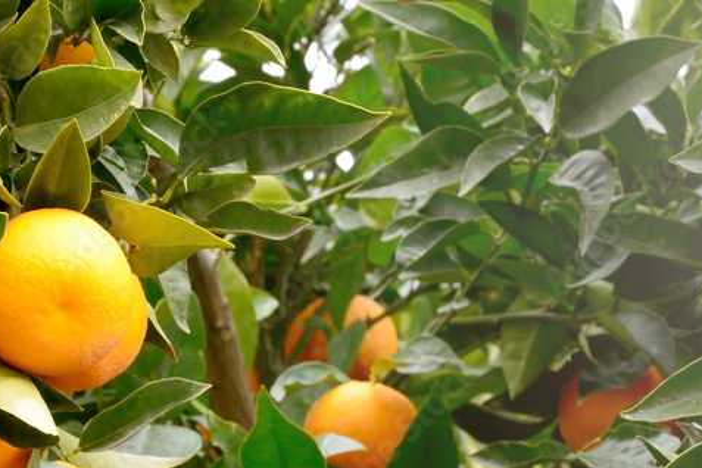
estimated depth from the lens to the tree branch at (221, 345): 99 cm.
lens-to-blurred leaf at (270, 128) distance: 74 cm.
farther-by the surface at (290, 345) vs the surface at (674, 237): 31 cm.
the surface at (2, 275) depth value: 65 cm.
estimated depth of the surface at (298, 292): 132 cm.
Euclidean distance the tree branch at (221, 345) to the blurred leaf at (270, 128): 27 cm.
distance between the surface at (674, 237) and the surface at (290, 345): 39 cm.
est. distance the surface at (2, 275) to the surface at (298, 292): 68 cm.
